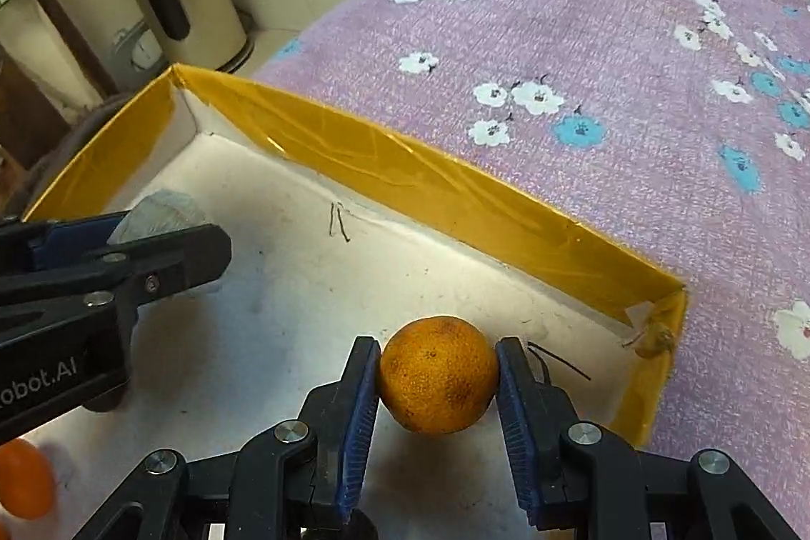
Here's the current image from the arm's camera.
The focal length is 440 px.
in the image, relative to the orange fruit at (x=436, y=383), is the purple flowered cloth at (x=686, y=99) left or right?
right

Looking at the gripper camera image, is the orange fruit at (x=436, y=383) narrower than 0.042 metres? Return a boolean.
True

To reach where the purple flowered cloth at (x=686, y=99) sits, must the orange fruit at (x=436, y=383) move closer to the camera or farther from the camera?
farther

